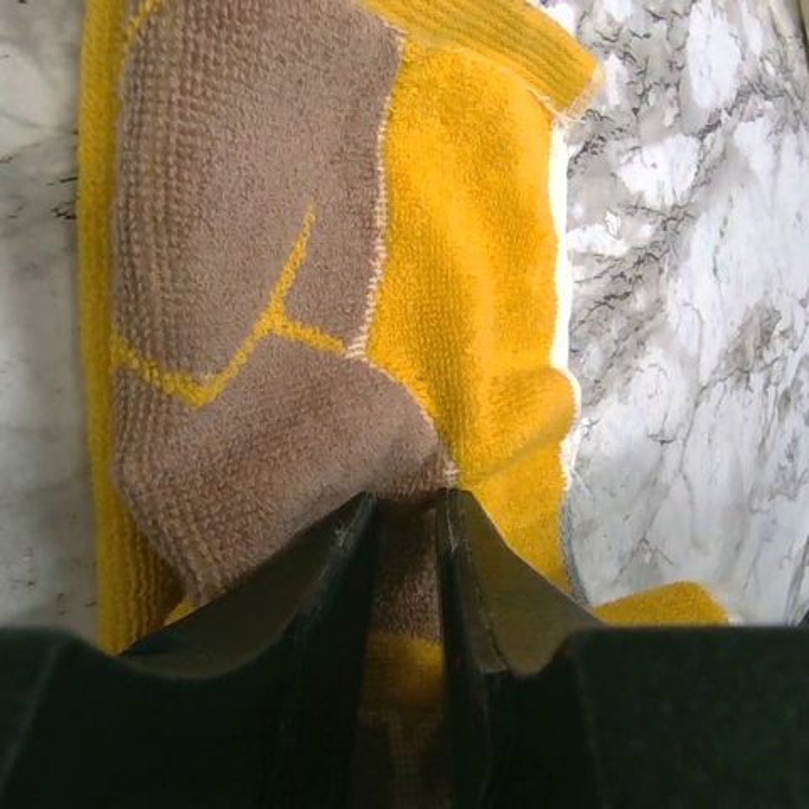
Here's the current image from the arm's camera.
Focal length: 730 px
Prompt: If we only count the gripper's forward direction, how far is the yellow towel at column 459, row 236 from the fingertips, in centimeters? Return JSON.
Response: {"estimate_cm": 4}

